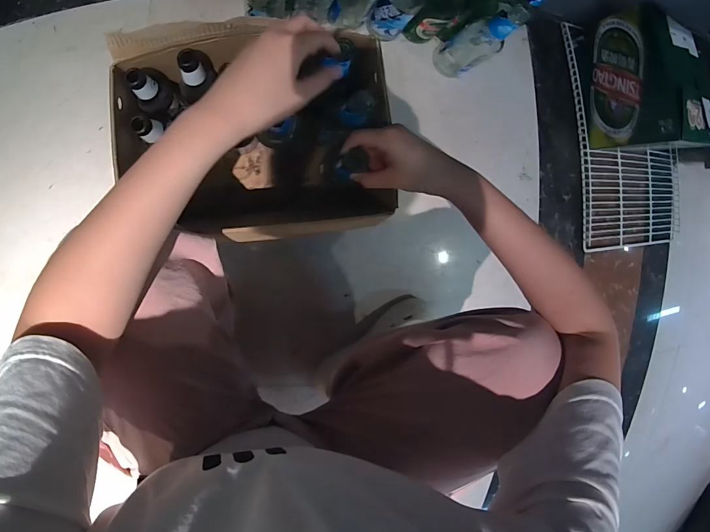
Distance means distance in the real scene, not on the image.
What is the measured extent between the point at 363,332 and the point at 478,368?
439mm

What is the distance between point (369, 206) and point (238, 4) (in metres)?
0.447

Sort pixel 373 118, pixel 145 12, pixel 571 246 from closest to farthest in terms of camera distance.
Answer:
pixel 373 118, pixel 145 12, pixel 571 246

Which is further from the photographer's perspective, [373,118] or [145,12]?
[145,12]

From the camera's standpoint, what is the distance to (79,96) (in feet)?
1.888

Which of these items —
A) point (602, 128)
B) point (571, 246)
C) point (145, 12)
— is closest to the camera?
point (145, 12)

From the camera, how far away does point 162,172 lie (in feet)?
0.821

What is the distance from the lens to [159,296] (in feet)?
1.083

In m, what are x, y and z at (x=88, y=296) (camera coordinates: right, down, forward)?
(-0.182, 0.024, 0.234)

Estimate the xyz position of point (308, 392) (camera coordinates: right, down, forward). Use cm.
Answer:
(-8.6, 25.1, 76.7)

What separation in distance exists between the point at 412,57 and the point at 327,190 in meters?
0.332

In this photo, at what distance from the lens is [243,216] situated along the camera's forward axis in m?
0.774

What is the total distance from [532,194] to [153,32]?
2.509 ft

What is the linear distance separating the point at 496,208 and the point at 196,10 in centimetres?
63.1

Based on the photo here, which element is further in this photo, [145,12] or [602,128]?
[602,128]

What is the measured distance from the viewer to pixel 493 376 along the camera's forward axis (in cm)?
33.4

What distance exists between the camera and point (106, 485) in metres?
0.337

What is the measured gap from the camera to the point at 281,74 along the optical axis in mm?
275

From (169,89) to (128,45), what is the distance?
0.119 meters

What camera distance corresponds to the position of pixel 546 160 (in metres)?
0.809

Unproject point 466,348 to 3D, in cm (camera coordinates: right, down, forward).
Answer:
(10.6, 7.8, 36.3)

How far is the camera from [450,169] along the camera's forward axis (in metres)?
0.392
